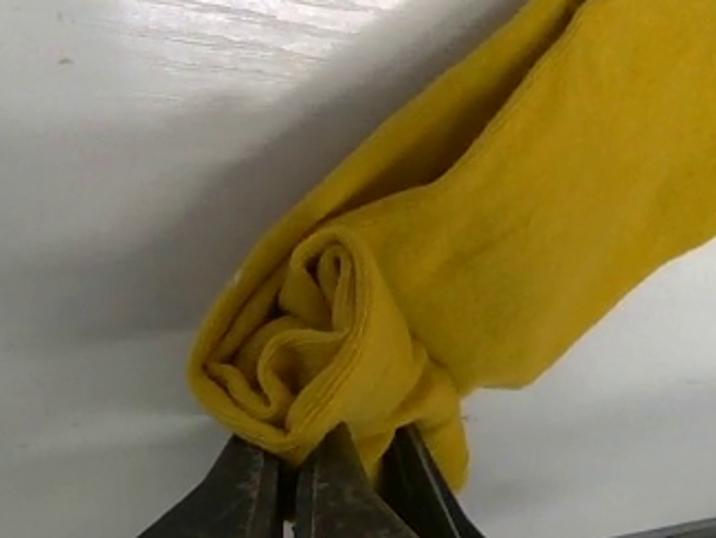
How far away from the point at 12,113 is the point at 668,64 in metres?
0.113

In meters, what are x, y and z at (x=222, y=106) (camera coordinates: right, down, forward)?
(-0.021, -0.025, 0.137)

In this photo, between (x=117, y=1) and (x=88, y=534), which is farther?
(x=88, y=534)

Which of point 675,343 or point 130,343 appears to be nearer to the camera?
point 130,343

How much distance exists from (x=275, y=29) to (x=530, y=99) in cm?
4.6

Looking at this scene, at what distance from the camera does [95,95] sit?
12.8 cm

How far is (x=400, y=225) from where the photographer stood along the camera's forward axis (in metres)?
0.151

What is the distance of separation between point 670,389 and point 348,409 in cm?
14.6

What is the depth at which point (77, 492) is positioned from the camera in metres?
0.176

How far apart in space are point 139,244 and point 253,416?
0.123 ft

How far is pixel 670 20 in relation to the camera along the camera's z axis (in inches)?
6.09

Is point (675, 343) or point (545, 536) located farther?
point (545, 536)

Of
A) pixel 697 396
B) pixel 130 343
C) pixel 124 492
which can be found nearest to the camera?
pixel 130 343

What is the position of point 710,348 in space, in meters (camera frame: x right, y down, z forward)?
(0.099, 0.023, 0.243)

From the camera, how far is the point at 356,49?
14.1cm

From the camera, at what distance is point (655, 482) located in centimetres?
28.1

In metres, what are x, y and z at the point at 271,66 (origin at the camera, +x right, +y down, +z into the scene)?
(-0.014, -0.031, 0.137)

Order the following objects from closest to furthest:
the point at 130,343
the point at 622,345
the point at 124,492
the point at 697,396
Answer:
the point at 130,343 < the point at 124,492 < the point at 622,345 < the point at 697,396

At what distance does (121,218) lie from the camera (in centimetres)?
14.2

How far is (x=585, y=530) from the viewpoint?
28.3cm

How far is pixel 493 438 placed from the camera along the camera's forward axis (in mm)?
226

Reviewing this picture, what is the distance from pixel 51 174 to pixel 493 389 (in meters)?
0.123

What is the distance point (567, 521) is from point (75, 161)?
20.5 centimetres
